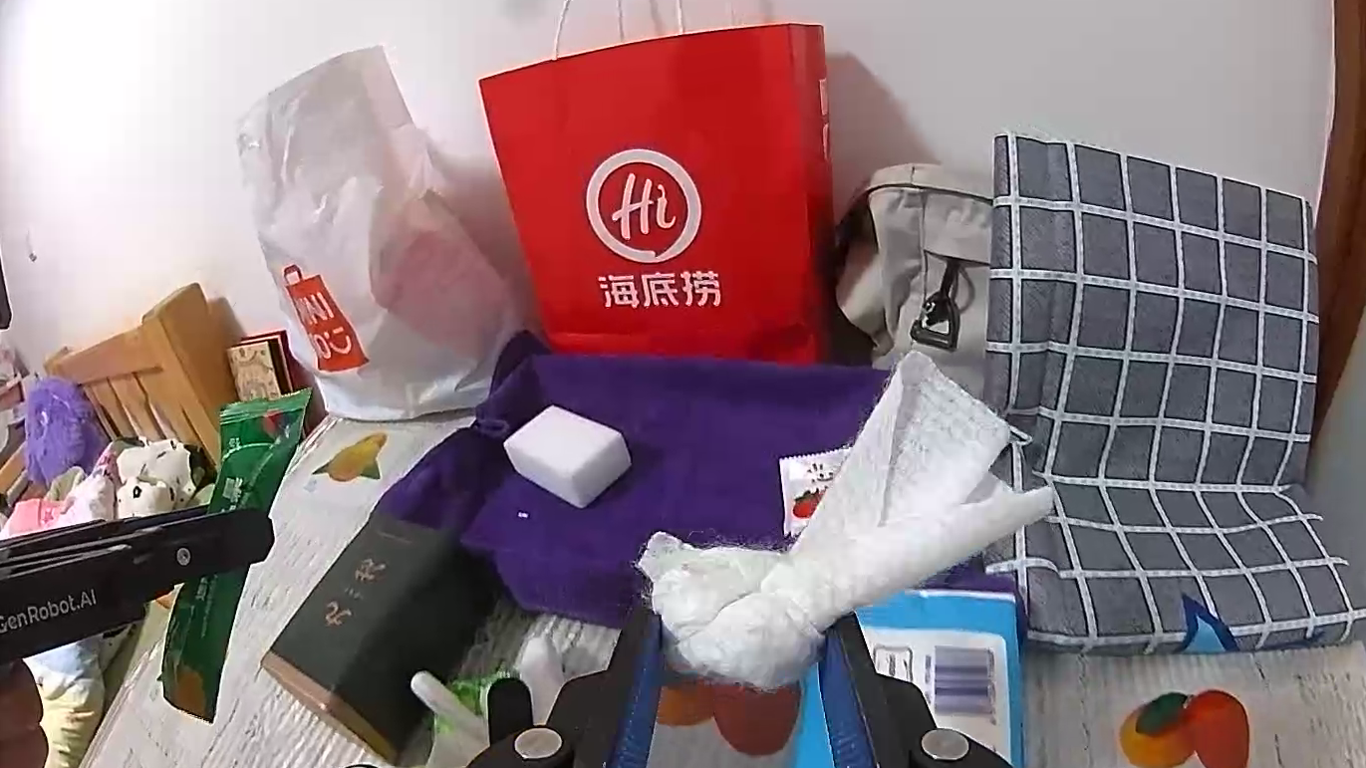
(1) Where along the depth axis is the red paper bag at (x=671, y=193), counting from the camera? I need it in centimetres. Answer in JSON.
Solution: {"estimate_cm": 38.1}
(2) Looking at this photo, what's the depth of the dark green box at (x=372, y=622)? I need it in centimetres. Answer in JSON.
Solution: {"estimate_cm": 26.0}
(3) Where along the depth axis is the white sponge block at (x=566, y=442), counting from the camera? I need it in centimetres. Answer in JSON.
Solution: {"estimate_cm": 39.5}
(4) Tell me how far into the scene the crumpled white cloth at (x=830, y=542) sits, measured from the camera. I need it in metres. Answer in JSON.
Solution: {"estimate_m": 0.125}
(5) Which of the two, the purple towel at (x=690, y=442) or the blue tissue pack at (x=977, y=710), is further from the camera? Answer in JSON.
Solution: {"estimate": "purple towel"}
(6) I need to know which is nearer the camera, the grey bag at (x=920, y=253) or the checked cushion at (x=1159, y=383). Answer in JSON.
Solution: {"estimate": "checked cushion"}
